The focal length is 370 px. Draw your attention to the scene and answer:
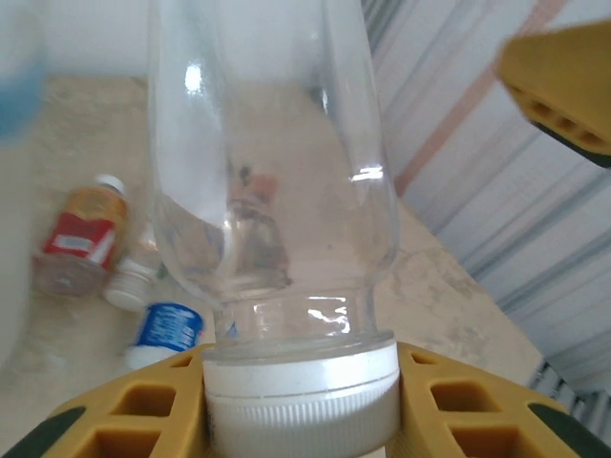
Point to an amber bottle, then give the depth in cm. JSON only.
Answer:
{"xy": [81, 239], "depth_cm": 31.5}

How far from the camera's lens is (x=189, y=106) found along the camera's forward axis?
0.094 meters

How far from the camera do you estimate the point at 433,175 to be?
70.6 centimetres

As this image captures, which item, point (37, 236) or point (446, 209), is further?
point (446, 209)

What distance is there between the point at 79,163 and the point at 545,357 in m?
0.769

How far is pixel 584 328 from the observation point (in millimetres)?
580

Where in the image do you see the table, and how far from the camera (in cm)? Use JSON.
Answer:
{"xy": [450, 287], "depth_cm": 58.3}

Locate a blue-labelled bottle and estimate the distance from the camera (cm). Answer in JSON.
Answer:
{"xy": [168, 329], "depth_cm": 30.2}

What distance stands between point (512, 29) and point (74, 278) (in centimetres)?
66.8

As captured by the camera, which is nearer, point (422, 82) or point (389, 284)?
point (389, 284)

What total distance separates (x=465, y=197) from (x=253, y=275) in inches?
26.32

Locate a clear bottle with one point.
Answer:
(276,172)

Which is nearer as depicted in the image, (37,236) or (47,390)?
(47,390)

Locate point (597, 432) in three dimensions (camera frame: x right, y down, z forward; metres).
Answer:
(0.414, 0.288, 0.517)

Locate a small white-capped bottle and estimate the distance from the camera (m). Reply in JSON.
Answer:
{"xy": [132, 284], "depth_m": 0.335}

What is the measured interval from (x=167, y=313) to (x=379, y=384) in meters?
0.278

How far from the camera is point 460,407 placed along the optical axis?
0.065 metres

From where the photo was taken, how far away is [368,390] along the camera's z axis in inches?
2.58

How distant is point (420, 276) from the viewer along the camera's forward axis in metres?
0.570

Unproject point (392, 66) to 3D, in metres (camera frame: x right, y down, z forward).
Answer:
(0.176, -0.309, 0.714)

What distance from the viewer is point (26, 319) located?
0.311 meters

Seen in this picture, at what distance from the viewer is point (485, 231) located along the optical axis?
2.160 feet
